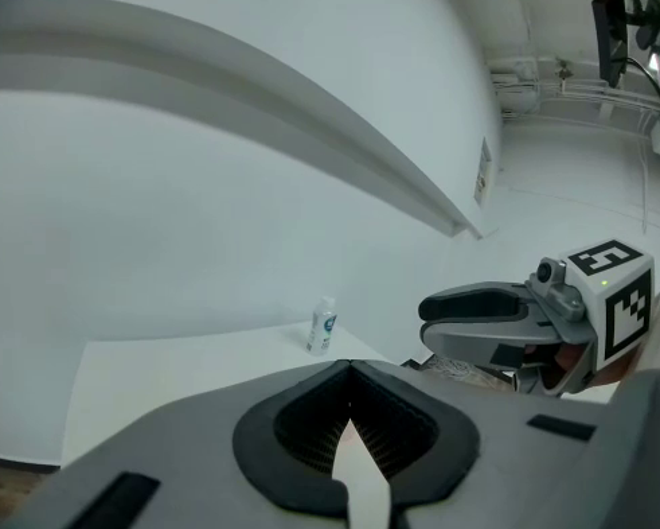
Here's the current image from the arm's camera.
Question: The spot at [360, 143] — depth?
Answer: roughly 70.7 cm

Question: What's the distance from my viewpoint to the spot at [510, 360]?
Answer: roughly 9.7 cm

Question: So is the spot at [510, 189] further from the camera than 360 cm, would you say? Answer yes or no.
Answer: no

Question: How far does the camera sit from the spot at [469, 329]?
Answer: roughly 11.5 cm

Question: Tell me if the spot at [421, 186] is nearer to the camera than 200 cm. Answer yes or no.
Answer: yes

